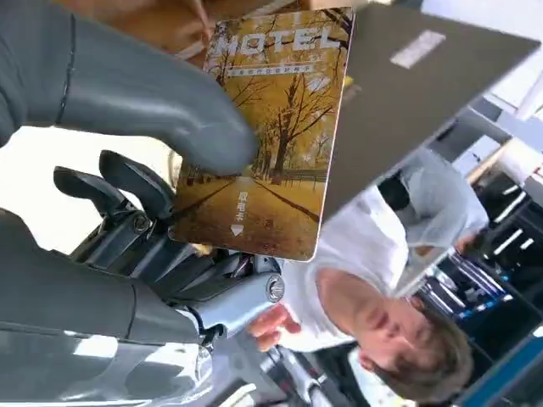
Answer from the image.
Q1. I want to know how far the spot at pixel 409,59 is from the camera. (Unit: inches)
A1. 17.4

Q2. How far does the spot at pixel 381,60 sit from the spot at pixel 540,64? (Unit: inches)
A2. 10.7

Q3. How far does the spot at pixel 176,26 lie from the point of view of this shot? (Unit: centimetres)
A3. 26.5

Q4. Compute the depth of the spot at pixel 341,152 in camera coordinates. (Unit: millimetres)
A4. 399

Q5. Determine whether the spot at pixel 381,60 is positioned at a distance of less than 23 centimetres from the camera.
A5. no

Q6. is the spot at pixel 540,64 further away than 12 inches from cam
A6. yes

